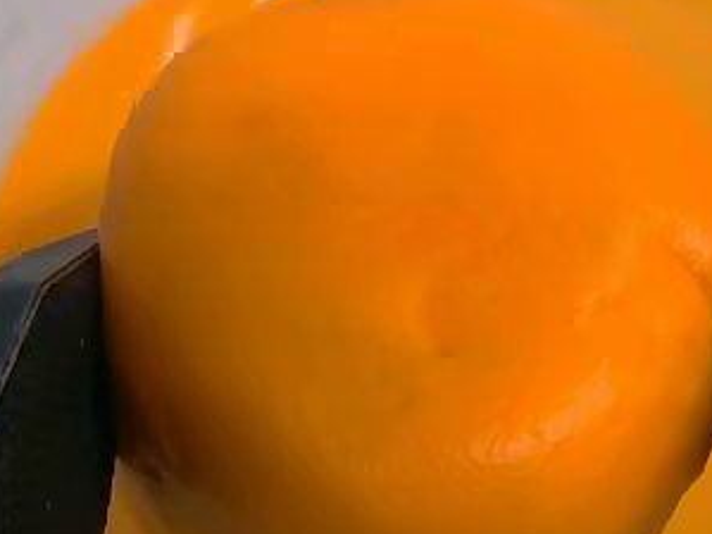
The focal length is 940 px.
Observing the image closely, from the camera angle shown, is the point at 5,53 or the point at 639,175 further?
the point at 5,53

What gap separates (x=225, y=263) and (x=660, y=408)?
0.037 m

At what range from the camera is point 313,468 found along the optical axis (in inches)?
2.92

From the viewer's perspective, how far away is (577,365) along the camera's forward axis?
0.247 feet

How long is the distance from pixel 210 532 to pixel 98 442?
1.2 centimetres

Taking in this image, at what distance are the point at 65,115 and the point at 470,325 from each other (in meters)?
0.148

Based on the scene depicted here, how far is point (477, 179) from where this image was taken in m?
0.079

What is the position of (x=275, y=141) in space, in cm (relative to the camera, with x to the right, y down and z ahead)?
(-0.7, -1.1, 8.1)

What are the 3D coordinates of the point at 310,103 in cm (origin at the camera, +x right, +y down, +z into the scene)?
(-0.4, -1.5, 8.3)

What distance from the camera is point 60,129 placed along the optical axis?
197 mm

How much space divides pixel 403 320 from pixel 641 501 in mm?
25

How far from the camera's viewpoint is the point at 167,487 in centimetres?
8.5

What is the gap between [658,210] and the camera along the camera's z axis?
0.265 feet

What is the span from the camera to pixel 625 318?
0.077 meters

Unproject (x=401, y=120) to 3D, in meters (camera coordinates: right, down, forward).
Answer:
(0.004, -0.013, 0.081)

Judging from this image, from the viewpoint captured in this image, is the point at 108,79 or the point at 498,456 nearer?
the point at 498,456

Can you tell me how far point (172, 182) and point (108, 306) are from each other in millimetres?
13

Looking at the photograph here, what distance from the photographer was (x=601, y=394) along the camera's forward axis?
0.076 metres

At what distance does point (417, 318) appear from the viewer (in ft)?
0.246

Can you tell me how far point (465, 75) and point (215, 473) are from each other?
1.62 inches

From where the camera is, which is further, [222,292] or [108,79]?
[108,79]
